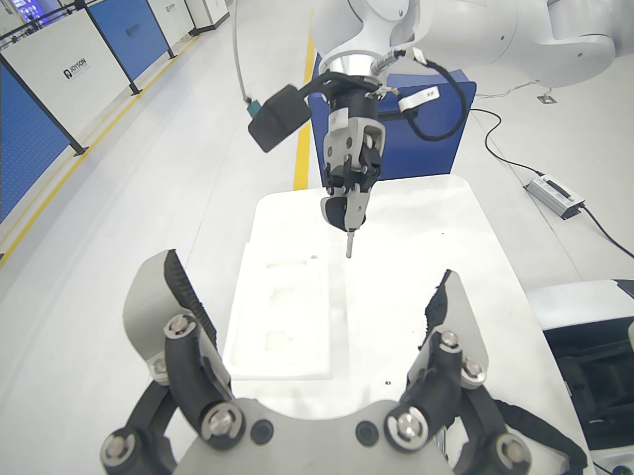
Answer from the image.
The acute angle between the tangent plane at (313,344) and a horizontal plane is 7 deg.
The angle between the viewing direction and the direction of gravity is 42 deg.
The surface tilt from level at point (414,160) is 89 deg.
